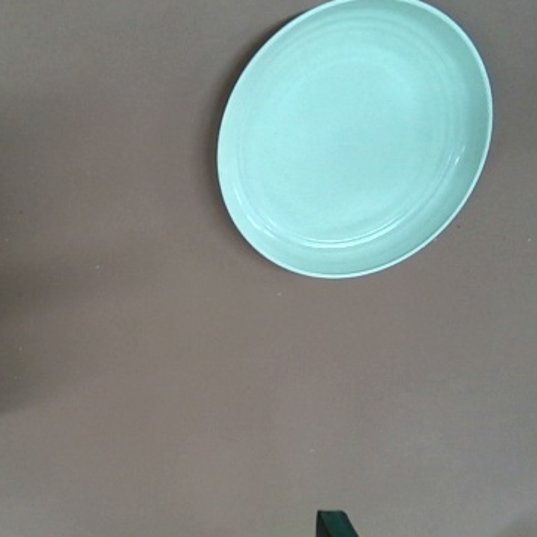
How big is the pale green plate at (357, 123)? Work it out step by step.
True size ≈ 19.8 cm
Edge pixels: (249, 241), (460, 30)
Apparent size = √((460 - 249)² + (241 - 30)²) = 298 px
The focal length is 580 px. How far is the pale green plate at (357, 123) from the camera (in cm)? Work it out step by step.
Depth = focal length · true size / apparent size = 580 · 19.8 / 298 = 38.5 cm
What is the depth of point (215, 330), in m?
0.49
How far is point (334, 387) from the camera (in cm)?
53.8
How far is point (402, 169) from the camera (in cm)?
43.4
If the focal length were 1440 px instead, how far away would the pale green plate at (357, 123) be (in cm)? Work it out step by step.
Depth = focal length · true size / apparent size = 1440 · 19.8 / 298 = 95.7 cm
